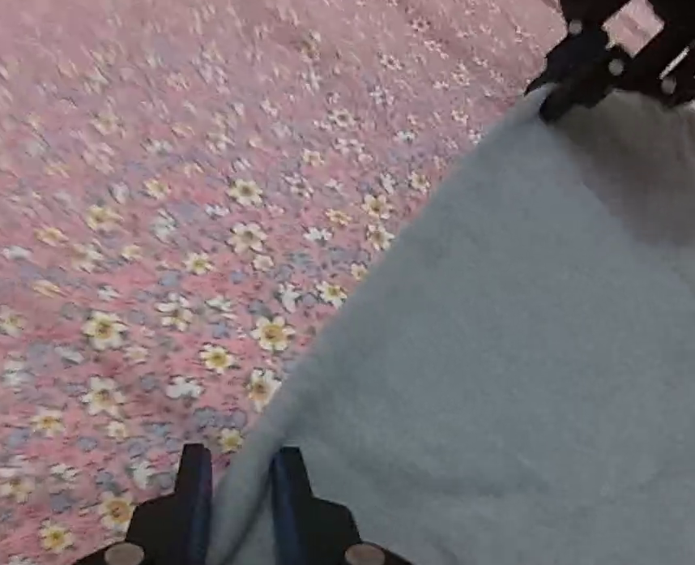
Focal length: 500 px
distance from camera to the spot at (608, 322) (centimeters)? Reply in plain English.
The spot at (608, 322) lies at roughly 20.5 cm from the camera.
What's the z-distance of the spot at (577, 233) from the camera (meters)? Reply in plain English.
From the lens, the spot at (577, 233) is about 0.229 m away.
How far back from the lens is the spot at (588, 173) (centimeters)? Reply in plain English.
The spot at (588, 173) lies at roughly 25.4 cm from the camera.
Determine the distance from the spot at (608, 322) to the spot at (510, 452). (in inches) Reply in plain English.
A string stretched from the spot at (608, 322) to the spot at (510, 452) would measure 3.4 in.
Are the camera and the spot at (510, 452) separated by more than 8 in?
no
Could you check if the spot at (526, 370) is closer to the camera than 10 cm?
no
